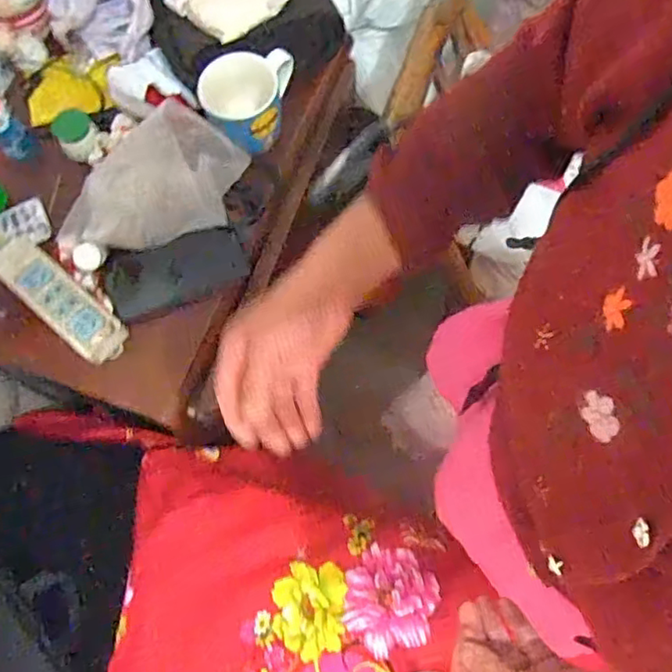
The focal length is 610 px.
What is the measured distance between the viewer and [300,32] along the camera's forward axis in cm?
75.6

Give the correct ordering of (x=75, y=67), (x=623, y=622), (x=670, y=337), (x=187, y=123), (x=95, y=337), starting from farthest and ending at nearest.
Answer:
(x=75, y=67)
(x=95, y=337)
(x=187, y=123)
(x=623, y=622)
(x=670, y=337)

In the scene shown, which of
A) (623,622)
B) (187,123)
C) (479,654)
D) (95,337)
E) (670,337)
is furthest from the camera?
(95,337)

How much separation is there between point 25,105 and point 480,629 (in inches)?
32.53

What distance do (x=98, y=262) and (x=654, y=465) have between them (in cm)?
64.1

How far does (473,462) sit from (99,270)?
478 millimetres

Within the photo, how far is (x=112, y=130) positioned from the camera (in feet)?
2.530

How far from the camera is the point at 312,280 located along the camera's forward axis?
418mm

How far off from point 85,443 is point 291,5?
2.070 feet

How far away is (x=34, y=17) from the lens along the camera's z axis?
777 millimetres

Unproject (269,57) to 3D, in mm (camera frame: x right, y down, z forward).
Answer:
(-81, -340, 740)

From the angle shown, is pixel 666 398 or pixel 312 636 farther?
pixel 312 636

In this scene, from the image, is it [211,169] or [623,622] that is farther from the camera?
[211,169]

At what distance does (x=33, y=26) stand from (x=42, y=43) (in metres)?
0.021

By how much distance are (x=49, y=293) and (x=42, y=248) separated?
68mm

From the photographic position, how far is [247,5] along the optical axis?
0.728 m

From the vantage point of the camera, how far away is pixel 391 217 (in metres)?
0.440

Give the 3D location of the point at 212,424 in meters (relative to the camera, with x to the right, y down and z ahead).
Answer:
(-0.177, 0.127, 0.869)

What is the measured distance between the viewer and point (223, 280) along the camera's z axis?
77.1cm

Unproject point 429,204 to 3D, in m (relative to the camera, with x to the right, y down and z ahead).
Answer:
(0.067, -0.095, 0.437)

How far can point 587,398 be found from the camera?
249mm

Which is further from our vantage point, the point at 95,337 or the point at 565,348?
the point at 95,337

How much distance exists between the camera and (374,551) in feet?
2.473
